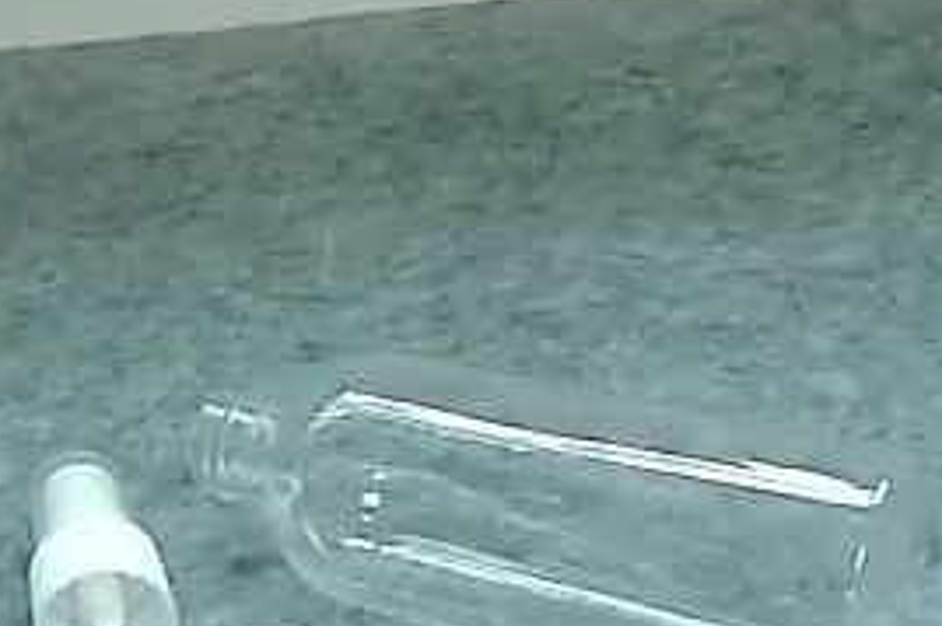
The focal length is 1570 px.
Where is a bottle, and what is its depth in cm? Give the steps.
Location: (558, 522)
Edges: (195, 440), (893, 608)
Apparent span = √((893 - 195)² + (608 - 440)²) = 718 px
Actual span ≈ 11.3 cm
Depth = focal length × actual span / apparent span = 1570 × 11.3 / 718 = 24.7 cm
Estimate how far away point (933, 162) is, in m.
0.330
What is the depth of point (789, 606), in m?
0.247
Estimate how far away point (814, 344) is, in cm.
29.3
